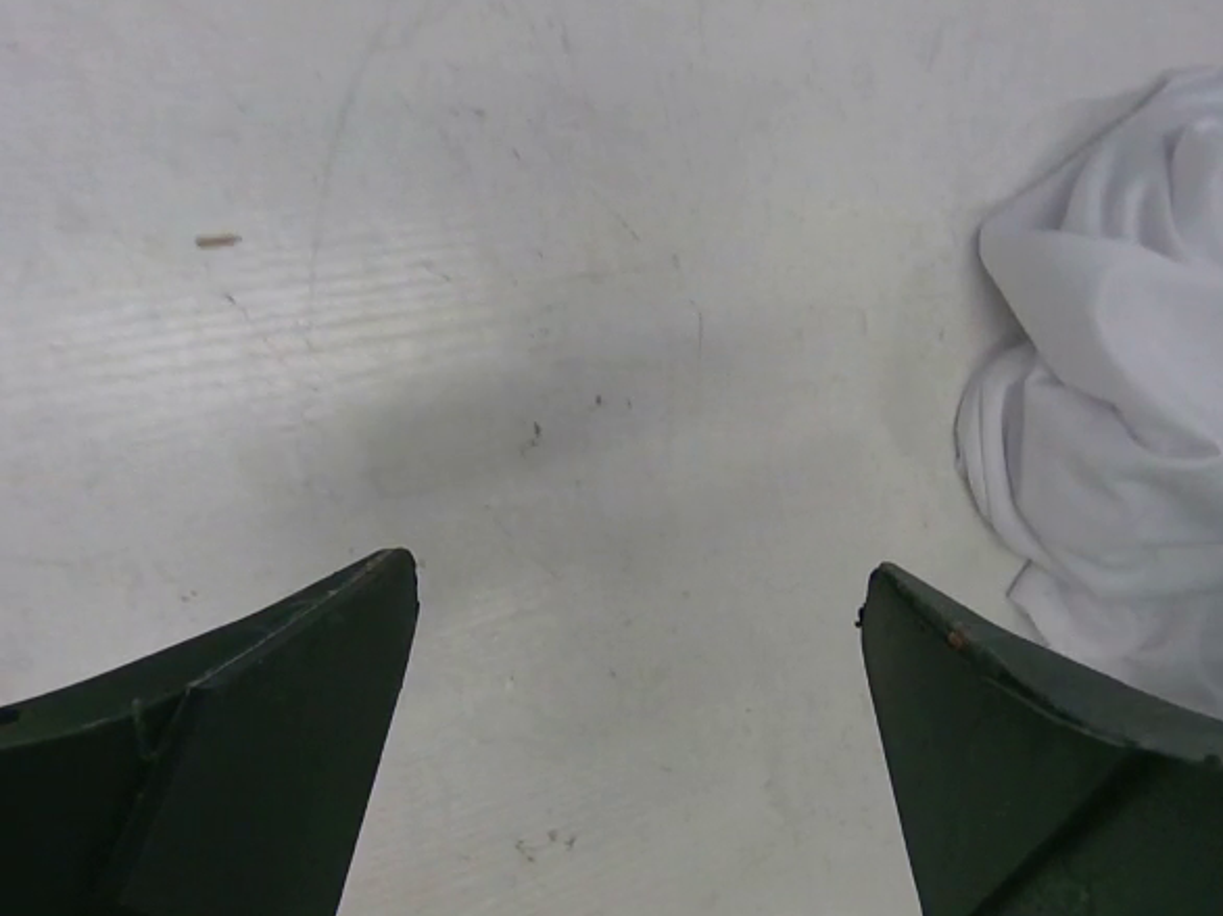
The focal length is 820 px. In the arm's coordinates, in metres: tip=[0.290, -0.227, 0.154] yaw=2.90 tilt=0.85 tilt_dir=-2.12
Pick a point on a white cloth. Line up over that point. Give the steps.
White cloth: at (1148, 449)
Spot straight below the gripper: (517, 496)
Offset right in the picture: about 0.202 m
Offset up in the picture: about 0.019 m
Picture right, in the arm's axes = (cos(yaw), sin(yaw)) = (cos(2.90), sin(2.90)) = (-0.971, 0.239)
Picture up, in the arm's axes = (-sin(yaw), cos(yaw)) = (-0.239, -0.971)
Move = offset right * picture right + offset up * picture up = 0.202 * (-0.971, 0.239) + 0.019 * (-0.239, -0.971) = (-0.201, 0.030) m
Goal = tip + move = (0.290, -0.227) + (-0.201, 0.030) = (0.089, -0.197) m
Distance to move = sqrt((-0.201)^2 + 0.030^2) = 0.203 m
Lined up before moving (within 0.02 m)? 0.203 >= 0.02, so no
